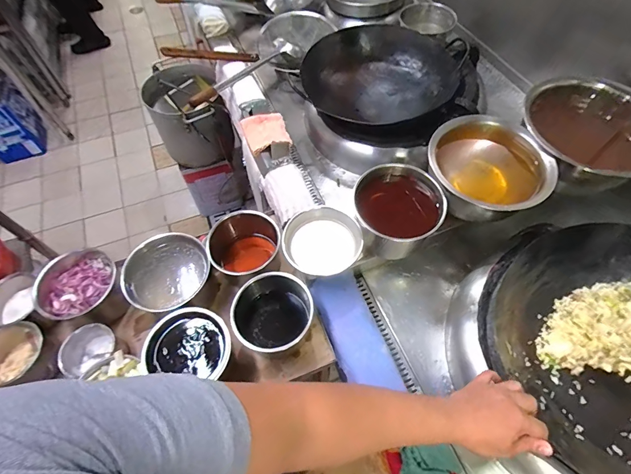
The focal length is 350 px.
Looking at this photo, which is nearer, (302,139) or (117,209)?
(302,139)

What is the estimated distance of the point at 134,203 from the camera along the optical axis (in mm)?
1922

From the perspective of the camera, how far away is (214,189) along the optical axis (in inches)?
65.32

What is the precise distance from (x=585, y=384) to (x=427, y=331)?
0.925 feet

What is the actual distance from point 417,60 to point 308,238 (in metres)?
0.690

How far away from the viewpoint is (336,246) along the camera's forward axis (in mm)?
735

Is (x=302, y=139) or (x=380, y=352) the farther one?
(x=302, y=139)

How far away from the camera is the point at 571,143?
94.0 cm

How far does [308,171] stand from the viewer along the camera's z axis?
1007 mm

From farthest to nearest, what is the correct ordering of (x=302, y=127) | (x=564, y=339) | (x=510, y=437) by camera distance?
(x=302, y=127) → (x=564, y=339) → (x=510, y=437)

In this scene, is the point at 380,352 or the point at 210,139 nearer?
the point at 380,352

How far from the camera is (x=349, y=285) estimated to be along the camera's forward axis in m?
0.751

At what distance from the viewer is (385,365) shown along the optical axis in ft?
2.254

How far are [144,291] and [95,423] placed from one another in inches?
22.97

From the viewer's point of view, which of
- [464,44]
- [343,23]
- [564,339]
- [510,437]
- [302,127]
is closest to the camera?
[510,437]

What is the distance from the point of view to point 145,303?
0.712 metres

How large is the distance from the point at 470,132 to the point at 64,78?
8.320 ft

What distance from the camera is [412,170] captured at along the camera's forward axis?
0.739m

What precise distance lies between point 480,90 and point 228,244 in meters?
0.827

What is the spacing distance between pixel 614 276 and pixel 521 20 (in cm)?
86.5

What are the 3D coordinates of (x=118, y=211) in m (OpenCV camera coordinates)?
(-1.082, -0.139, 1.902)

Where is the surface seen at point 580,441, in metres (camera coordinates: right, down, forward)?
(0.415, 0.320, 0.543)

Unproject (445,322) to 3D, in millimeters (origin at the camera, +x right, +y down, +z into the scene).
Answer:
(294, 194, 782)
